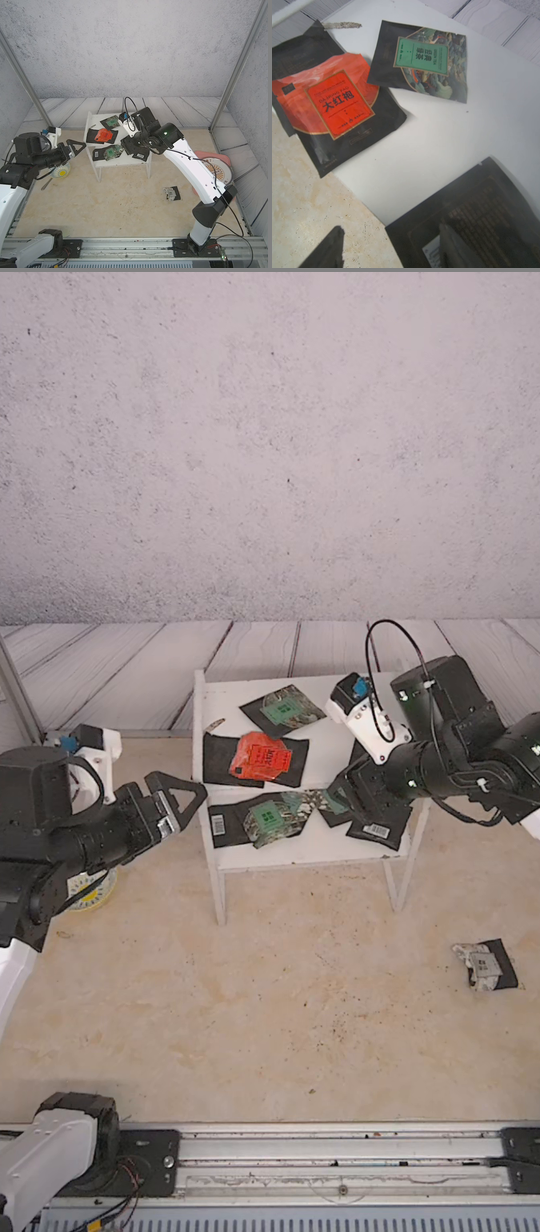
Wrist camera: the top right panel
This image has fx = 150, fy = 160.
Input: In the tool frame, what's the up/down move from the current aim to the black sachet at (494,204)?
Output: Up: 0.9 centimetres
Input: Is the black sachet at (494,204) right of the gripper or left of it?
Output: Right
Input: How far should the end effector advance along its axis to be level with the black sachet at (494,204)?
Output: About 1.0 centimetres
